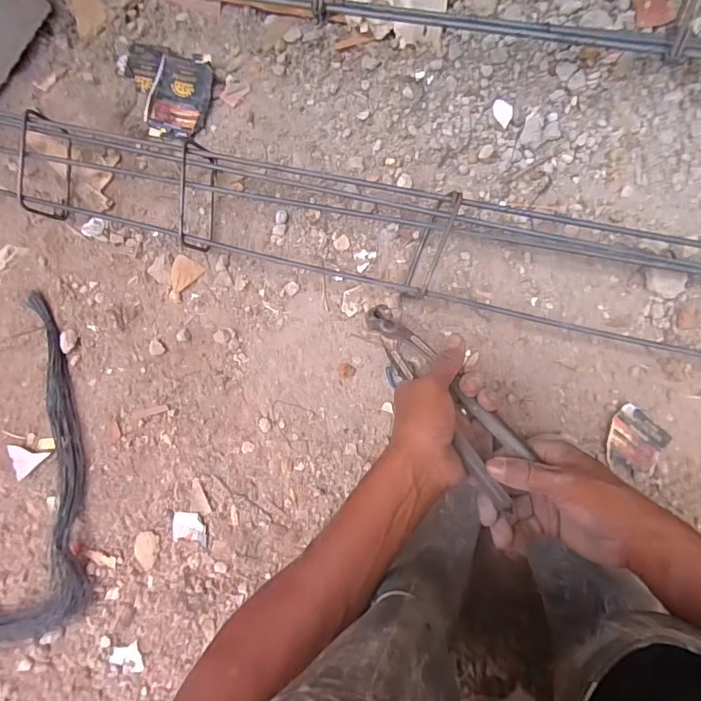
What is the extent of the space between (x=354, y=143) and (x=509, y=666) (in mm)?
621

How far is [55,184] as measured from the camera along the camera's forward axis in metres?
0.587

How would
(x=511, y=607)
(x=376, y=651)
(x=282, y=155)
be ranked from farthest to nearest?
(x=282, y=155) → (x=511, y=607) → (x=376, y=651)

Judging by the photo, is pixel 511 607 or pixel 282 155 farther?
pixel 282 155

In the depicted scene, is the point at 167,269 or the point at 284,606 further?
the point at 167,269

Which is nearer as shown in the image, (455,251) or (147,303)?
(455,251)

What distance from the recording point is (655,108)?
0.484m

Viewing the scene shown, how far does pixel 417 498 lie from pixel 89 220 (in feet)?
1.733

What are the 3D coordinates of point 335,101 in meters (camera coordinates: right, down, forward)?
(-0.018, -0.304, 0.544)

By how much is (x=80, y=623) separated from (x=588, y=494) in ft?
2.049

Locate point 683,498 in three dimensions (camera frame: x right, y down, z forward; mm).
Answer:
(351, 157, 470)

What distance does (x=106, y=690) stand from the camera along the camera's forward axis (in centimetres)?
55.6

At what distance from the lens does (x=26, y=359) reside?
59.6 centimetres

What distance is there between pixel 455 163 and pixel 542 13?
0.606 ft

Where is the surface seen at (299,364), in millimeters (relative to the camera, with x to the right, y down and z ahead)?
(-63, 18, 548)

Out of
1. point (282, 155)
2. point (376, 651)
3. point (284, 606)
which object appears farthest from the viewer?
point (282, 155)

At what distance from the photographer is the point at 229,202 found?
564 mm

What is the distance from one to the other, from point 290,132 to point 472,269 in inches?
11.09

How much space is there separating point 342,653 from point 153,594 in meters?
0.430

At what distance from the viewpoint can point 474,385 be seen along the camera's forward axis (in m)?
0.396

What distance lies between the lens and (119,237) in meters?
0.575

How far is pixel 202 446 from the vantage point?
56.0 centimetres

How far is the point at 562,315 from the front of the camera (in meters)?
0.501
